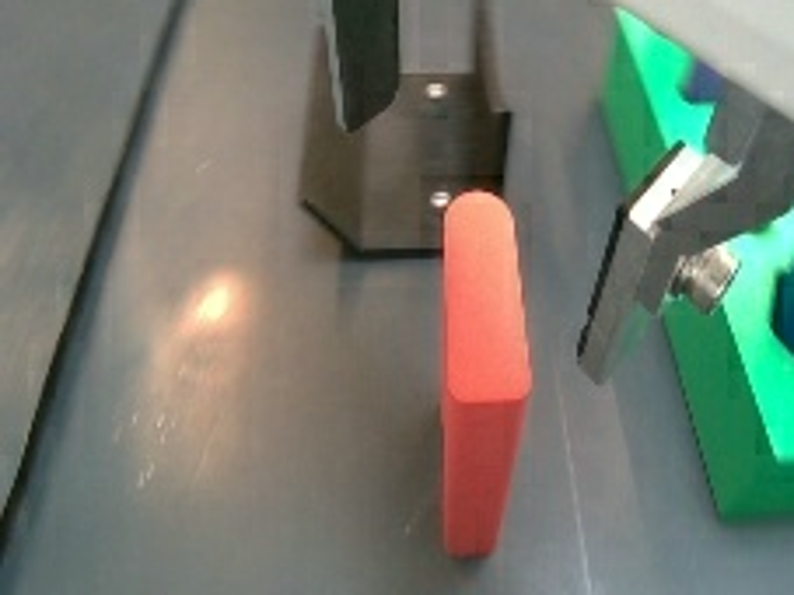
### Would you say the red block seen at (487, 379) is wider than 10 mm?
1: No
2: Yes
2: Yes

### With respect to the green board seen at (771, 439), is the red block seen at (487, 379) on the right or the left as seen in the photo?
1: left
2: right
1: left

